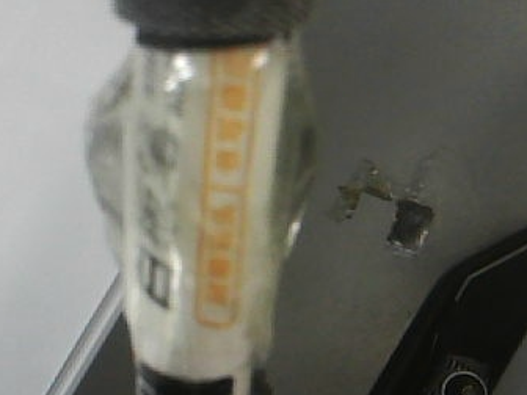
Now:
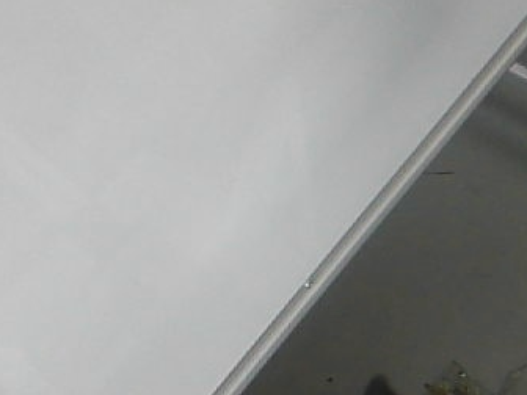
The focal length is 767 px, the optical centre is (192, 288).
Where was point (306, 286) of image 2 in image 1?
hidden
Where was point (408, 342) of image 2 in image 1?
[319, 143]
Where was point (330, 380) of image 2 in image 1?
hidden
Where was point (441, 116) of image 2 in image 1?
out of view
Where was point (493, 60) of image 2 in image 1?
out of view
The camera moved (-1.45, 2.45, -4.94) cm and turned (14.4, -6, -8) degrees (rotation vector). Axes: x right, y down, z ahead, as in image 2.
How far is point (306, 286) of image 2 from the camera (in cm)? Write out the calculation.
Same point in image 1: hidden, so can't triangulate
Depth ≈ 47.1 cm
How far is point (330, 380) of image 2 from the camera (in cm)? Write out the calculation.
Same point in image 1: hidden, so can't triangulate
Depth ≈ 113.4 cm
